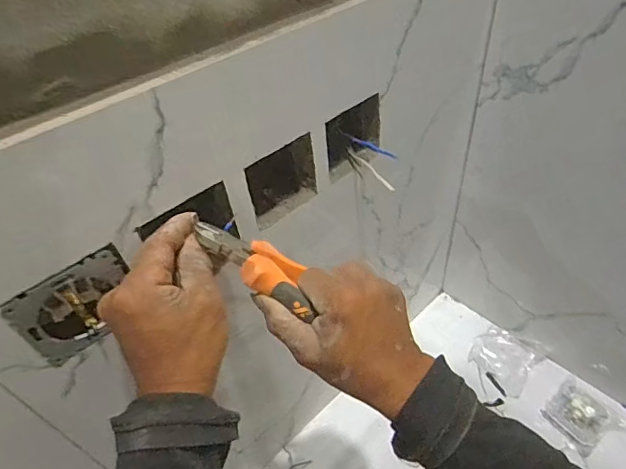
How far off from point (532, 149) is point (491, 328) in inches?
14.62

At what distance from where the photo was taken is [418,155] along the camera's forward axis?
1.926 feet

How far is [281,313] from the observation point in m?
0.358

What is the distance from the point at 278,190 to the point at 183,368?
198 mm

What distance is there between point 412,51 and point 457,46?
97mm

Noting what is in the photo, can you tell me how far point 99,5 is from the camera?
28.5 cm

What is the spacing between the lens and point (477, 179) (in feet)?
2.284

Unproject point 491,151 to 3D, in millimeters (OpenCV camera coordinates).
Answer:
(259, -118, 653)

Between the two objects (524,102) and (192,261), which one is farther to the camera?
(524,102)

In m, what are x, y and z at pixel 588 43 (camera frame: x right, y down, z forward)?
(0.297, -0.204, 0.481)

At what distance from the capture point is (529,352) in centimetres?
79.3

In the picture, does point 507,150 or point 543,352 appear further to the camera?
point 543,352

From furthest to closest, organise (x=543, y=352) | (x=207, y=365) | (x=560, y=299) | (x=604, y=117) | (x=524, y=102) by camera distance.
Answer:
(x=543, y=352) → (x=560, y=299) → (x=524, y=102) → (x=604, y=117) → (x=207, y=365)

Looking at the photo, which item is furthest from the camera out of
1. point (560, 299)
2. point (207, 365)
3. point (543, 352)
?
point (543, 352)

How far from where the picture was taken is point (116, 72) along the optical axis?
306 millimetres

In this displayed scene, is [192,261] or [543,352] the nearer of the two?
[192,261]

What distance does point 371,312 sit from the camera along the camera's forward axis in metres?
0.335

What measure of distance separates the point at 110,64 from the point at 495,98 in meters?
0.472

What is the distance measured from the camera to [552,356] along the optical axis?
77.6cm

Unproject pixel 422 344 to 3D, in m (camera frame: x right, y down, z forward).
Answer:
(0.203, 0.203, 0.830)

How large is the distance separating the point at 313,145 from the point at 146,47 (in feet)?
0.544

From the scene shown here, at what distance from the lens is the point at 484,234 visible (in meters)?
0.745

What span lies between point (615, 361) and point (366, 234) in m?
0.477
